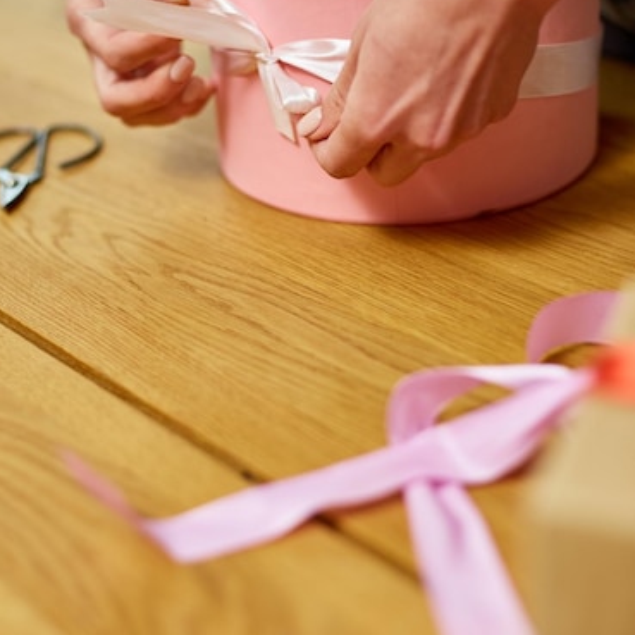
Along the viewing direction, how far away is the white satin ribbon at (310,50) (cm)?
98.7
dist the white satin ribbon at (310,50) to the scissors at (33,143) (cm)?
22.6
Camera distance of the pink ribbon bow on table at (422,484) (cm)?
81.1
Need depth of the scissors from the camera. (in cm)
114.8
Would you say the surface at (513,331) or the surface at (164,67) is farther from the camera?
surface at (164,67)
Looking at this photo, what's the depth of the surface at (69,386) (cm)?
90.0
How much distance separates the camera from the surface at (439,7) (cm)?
88.4
